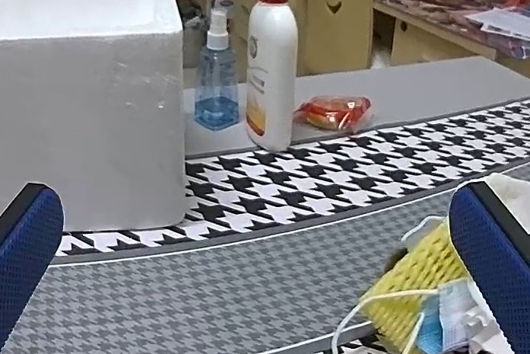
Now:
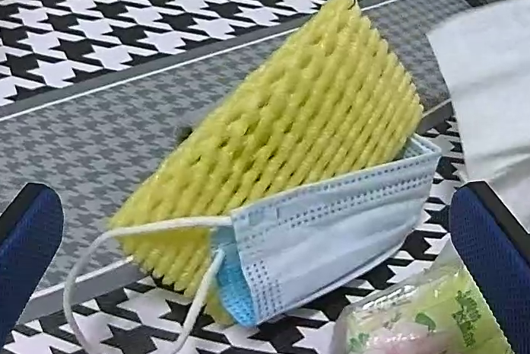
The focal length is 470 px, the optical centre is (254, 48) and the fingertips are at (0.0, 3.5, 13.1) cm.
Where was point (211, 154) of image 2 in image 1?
[422, 261]
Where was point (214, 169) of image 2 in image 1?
[423, 269]
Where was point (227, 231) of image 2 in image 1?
[434, 298]
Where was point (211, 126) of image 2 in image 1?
[415, 245]
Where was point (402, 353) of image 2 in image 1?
out of view
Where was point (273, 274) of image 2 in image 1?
[455, 323]
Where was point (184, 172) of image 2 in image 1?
[407, 270]
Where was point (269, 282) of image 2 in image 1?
[452, 327]
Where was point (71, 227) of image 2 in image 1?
[305, 311]
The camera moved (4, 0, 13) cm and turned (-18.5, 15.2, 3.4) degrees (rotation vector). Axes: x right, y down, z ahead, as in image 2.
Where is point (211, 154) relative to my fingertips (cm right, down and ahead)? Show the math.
In image 1: (422, 261)
Lens distortion: too large to triangulate
Depth ≈ 13.8 cm
Right of the camera = (x − centre x) × depth / focal length = (211 − 254) × 13.8 / 470 = -1.3 cm
Down from the camera = (y − centre y) × depth / focal length = (154 − 48) × 13.8 / 470 = 3.1 cm
From the fingertips = (right, down, depth) − fingertips = (-1.3, 3.1, 13.8) − (0.0, 3.5, 13.1) = (-1.3, -0.4, 0.7) cm
Between the fingers? maybe
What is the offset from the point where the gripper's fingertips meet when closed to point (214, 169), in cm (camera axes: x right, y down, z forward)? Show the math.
In image 1: (423, 269)
Lens distortion: too large to triangulate
Depth ≈ 13.8 cm
Right of the camera = (x − centre x) × depth / focal length = (214 − 254) × 13.8 / 470 = -1.2 cm
Down from the camera = (y − centre y) × depth / focal length = (169 − 48) × 13.8 / 470 = 3.6 cm
From the fingertips = (right, down, depth) − fingertips = (-1.2, 3.6, 13.8) − (0.0, 3.5, 13.1) = (-1.2, 0.1, 0.7) cm
Between the fingers? maybe
